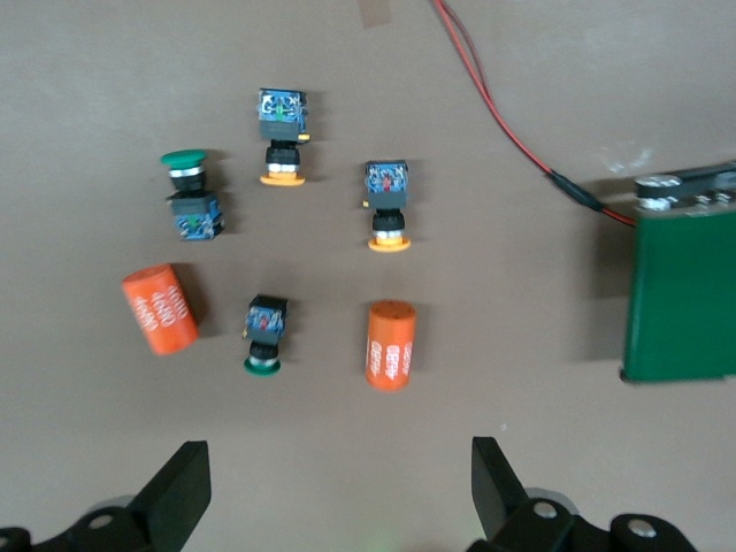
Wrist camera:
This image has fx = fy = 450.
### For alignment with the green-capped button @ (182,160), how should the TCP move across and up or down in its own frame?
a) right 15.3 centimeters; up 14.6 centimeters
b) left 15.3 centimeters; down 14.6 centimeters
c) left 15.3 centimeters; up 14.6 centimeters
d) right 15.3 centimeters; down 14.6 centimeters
c

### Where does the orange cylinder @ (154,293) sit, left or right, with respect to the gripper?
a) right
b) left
b

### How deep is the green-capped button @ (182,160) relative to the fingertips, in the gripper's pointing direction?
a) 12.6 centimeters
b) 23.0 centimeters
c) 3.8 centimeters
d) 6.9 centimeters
b

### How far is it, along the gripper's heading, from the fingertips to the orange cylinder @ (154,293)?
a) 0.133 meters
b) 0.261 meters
b

